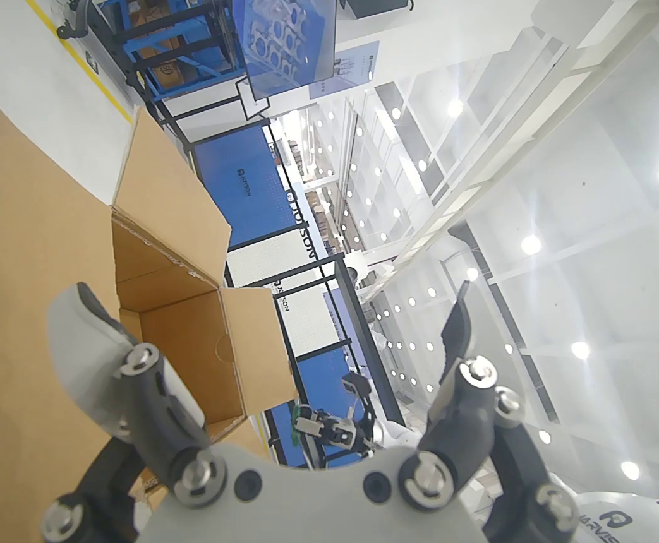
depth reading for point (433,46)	3.39 meters
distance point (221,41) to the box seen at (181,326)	2.63 meters
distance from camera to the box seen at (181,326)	0.52 meters
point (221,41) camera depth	2.25 meters
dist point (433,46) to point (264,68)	2.11 meters
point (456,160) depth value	4.93 meters
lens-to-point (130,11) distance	2.36 meters
